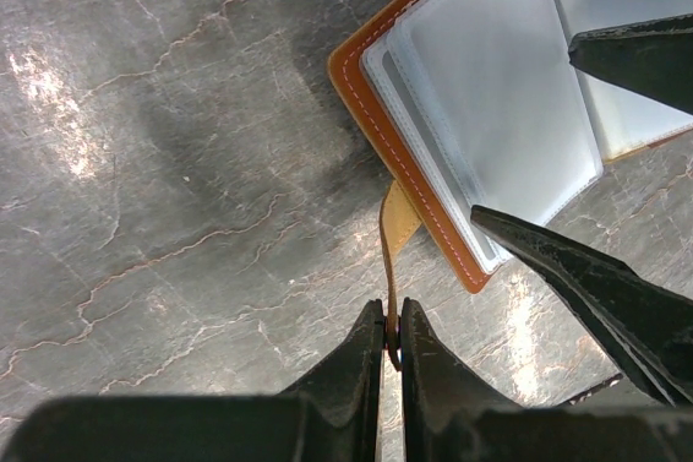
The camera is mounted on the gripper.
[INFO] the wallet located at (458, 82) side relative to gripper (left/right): right
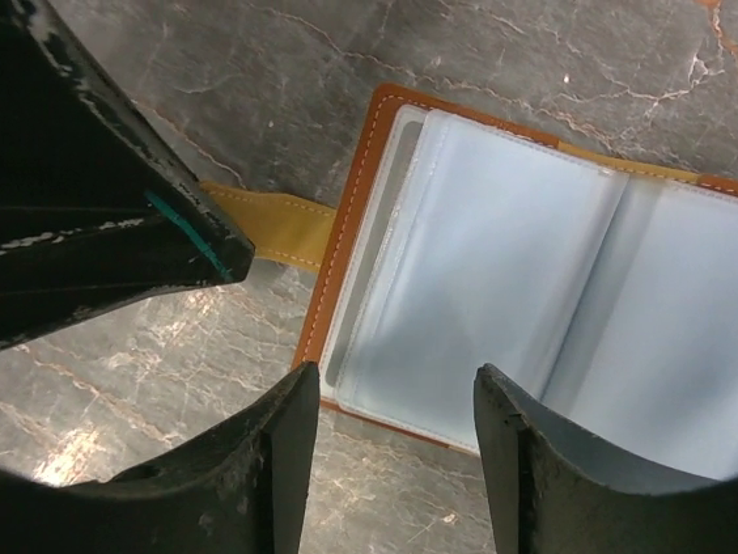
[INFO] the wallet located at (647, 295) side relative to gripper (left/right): right
